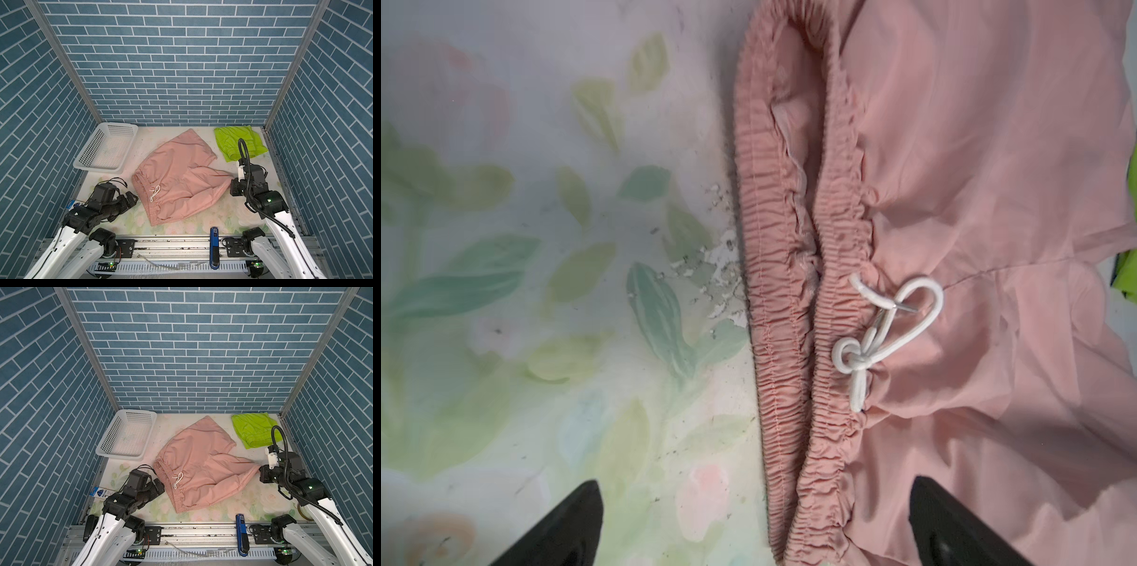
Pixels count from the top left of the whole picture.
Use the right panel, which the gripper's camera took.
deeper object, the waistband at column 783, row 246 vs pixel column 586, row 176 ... the waistband at column 783, row 246
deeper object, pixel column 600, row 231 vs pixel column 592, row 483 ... pixel column 600, row 231
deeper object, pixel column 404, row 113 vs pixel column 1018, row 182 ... pixel column 1018, row 182
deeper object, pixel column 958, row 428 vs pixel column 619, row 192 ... pixel column 958, row 428
